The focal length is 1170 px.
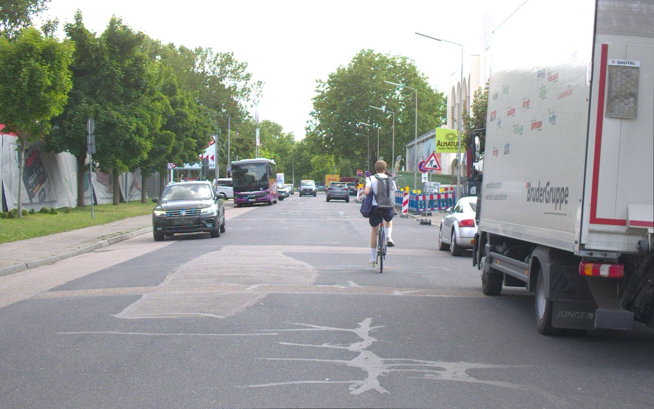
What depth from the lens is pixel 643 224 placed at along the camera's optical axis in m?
9.54

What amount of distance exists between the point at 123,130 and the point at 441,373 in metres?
43.9

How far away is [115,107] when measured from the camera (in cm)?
5297

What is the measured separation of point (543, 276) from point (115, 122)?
41.2m

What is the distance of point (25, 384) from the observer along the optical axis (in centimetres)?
866

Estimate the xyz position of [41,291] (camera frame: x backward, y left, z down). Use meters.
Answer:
(-16.87, 4.09, 1.31)

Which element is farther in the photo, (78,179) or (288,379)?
(78,179)

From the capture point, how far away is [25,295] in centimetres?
1629

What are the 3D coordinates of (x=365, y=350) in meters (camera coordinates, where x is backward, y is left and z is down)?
(-10.51, -0.36, 1.34)

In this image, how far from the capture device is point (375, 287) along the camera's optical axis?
16679 millimetres

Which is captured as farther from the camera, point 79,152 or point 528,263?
point 79,152

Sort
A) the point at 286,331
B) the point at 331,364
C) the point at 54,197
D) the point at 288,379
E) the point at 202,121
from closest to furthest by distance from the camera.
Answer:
the point at 288,379
the point at 331,364
the point at 286,331
the point at 54,197
the point at 202,121

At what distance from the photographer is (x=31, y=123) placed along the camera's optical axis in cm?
4171

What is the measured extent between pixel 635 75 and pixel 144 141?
44567 mm

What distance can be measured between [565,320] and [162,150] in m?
53.0

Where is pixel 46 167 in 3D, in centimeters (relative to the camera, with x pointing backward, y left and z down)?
(-5295, 1264, -147)

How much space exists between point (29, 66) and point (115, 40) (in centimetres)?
1153

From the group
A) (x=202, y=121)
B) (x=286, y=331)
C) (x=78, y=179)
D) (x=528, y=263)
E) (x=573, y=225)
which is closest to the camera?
(x=573, y=225)

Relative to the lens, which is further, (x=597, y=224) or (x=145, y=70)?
(x=145, y=70)

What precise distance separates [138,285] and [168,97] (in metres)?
49.1

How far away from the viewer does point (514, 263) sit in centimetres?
1432

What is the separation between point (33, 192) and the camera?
42.6 meters

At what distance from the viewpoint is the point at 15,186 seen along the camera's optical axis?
161ft
